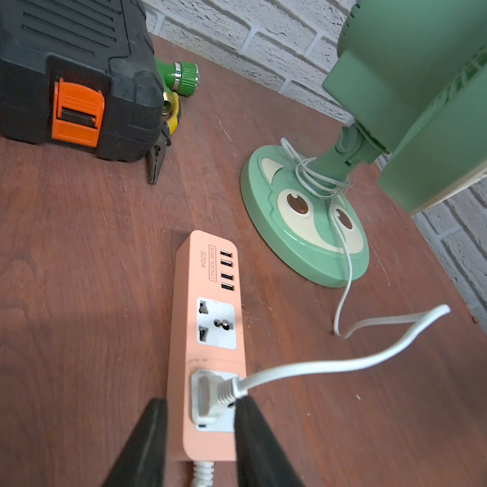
camera to the salmon-pink rectangular power strip at [207, 330] distance pls
[A] 19.1 cm [B] 35.9 cm
=> A
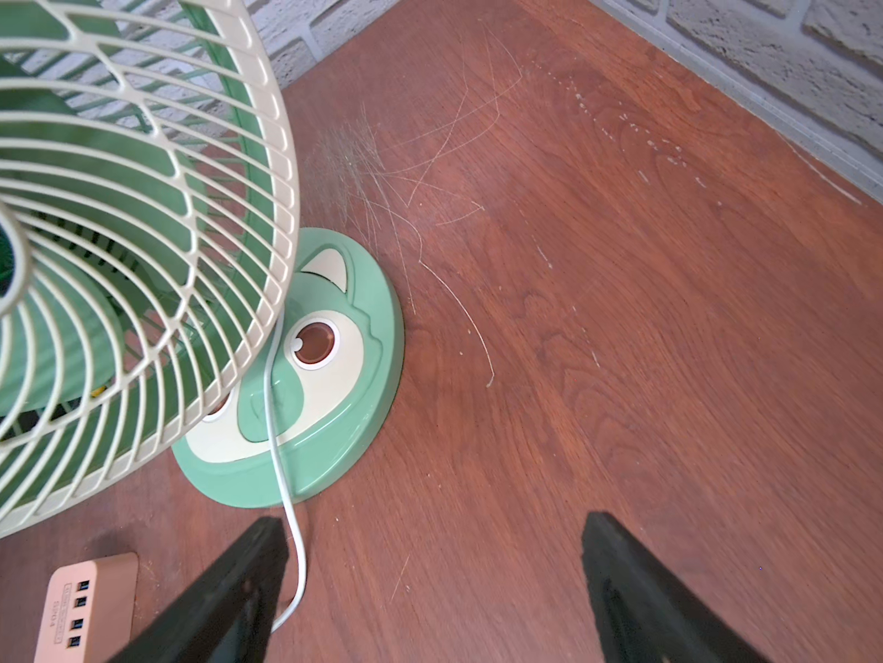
camera to the salmon-pink power strip at [86, 620] distance pls
[A] 15.8 cm [B] 26.5 cm [C] 9.4 cm
=> B
